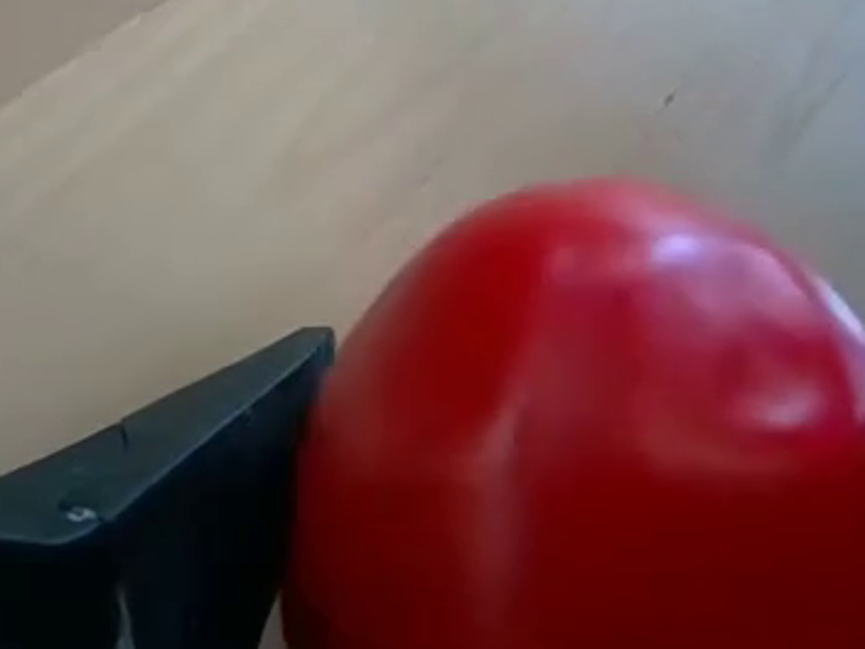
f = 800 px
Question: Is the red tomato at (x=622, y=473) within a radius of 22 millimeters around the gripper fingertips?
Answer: No.

